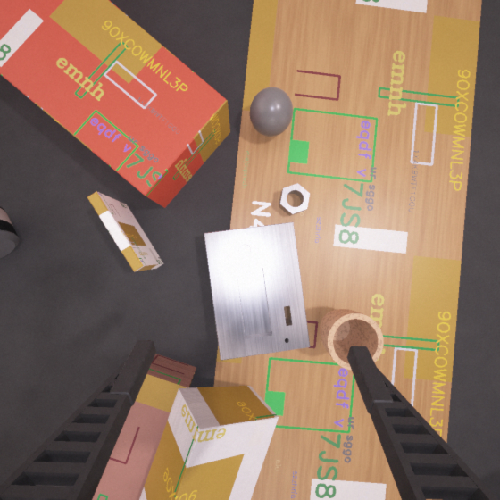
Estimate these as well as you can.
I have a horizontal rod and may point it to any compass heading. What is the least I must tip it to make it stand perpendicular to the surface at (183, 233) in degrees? 90°
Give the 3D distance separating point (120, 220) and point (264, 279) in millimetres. 130 millimeters
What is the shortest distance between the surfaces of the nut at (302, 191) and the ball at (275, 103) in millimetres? 48 millimeters
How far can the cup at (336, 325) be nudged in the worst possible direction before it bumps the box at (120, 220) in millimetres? 157 millimeters
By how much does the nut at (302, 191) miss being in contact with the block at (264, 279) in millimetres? 9 millimeters
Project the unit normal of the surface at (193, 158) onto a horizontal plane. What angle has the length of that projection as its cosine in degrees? 0°
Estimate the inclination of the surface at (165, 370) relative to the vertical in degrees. 0°
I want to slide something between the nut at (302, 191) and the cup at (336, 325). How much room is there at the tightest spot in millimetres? 97 millimeters
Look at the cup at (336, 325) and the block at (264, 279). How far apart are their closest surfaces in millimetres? 11 millimeters
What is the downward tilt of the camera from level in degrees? 88°
